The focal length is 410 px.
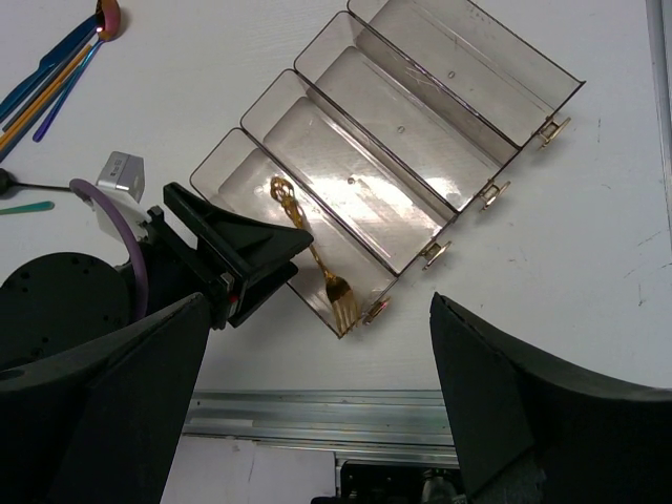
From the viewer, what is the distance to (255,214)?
0.47 metres

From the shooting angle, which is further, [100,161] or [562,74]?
[100,161]

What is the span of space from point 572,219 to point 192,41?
0.48 metres

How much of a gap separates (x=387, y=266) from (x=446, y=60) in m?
0.23

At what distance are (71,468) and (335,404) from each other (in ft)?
1.28

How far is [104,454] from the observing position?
82mm

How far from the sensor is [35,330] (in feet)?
0.63

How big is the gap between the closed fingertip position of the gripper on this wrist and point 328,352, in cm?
30.8

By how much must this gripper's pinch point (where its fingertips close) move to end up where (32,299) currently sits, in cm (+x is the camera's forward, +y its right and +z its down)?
(4.8, -14.1, 0.4)

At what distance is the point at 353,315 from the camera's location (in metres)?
0.43

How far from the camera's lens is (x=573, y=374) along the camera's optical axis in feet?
0.26

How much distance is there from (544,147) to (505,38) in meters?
0.12

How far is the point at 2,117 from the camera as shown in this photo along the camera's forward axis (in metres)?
0.54

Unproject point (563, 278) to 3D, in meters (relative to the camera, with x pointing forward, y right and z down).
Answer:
(0.409, 0.227, 0.021)

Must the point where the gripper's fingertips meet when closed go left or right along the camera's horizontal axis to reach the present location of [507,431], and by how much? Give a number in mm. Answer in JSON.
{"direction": "right", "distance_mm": 42}

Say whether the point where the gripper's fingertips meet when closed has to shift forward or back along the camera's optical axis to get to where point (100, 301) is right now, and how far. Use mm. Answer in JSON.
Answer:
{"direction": "forward", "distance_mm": 60}

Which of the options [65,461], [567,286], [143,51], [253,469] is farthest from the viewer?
[143,51]

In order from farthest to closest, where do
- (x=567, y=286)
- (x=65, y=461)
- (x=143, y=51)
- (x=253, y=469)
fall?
(x=143, y=51) > (x=253, y=469) > (x=567, y=286) > (x=65, y=461)

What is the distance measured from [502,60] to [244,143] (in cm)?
28.8

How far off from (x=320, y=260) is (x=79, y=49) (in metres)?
0.42

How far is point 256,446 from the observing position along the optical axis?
0.45 meters

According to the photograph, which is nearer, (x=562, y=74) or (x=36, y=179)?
(x=562, y=74)

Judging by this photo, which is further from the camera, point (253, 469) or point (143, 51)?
point (143, 51)

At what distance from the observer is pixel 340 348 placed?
1.455 ft

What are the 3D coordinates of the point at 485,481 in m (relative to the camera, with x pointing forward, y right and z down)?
(0.096, 0.035, 0.053)

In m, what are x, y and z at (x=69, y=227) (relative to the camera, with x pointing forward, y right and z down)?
(0.512, -0.335, -0.039)

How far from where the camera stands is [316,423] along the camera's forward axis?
44.4 centimetres
